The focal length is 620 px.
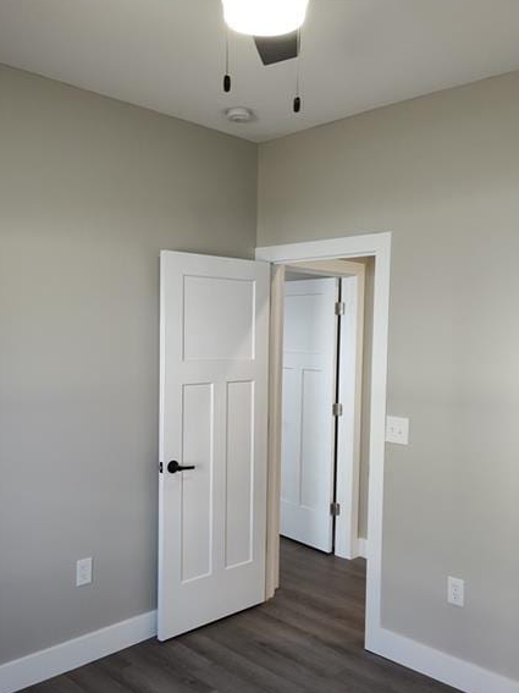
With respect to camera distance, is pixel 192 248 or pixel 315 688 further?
pixel 192 248

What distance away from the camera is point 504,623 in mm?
2615

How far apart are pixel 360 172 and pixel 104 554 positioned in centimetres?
228

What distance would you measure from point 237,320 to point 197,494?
0.95 m

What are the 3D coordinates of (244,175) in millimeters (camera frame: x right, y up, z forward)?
(-87, 981, 3598)

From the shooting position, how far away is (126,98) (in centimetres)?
296

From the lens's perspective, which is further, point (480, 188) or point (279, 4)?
point (480, 188)

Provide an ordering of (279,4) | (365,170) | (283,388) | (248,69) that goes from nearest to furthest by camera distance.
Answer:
(279,4) < (248,69) < (365,170) < (283,388)

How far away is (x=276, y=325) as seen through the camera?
3.62 metres

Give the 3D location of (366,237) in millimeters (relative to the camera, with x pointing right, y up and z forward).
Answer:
(534, 540, 3127)

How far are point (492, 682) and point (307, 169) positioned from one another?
264 cm

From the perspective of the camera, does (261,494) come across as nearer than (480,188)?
No

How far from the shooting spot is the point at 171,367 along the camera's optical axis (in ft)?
9.98

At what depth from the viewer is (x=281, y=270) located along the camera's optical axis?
3.63 m

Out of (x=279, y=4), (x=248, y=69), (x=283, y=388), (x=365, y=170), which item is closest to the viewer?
(x=279, y=4)

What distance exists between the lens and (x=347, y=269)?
4208mm

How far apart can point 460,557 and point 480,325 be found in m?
1.04

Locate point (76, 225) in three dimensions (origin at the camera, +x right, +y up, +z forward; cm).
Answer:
(-84, 55, 282)

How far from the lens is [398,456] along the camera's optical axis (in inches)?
117

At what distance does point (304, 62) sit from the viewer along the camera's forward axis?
2.54 metres

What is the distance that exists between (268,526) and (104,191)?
2.11 metres

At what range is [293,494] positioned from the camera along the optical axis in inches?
182

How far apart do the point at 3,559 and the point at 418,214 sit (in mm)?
2414
